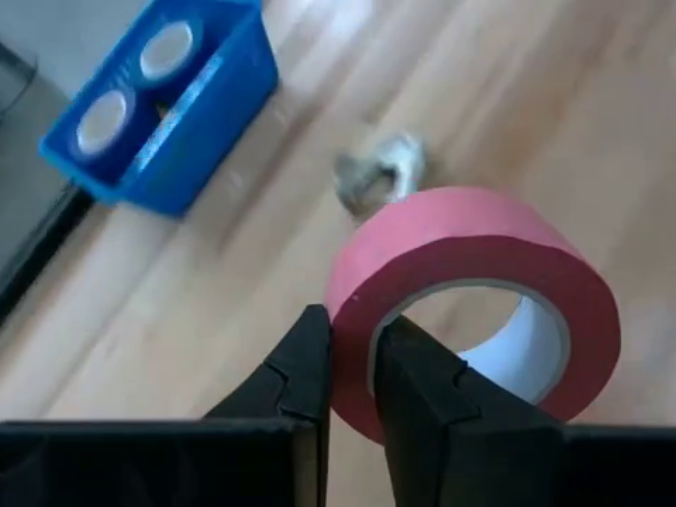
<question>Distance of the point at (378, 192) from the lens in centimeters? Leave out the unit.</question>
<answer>25.6</answer>
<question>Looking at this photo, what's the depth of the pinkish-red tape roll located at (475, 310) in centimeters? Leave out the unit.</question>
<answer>21.2</answer>
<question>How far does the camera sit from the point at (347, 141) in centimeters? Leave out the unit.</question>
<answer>28.2</answer>
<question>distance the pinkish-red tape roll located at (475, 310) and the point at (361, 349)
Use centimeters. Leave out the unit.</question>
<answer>13.0</answer>
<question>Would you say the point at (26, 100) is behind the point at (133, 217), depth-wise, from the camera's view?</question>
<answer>Yes</answer>
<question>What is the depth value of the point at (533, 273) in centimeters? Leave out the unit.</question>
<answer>9.0</answer>
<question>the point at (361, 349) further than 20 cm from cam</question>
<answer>No</answer>
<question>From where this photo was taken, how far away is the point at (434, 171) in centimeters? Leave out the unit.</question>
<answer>25.1</answer>
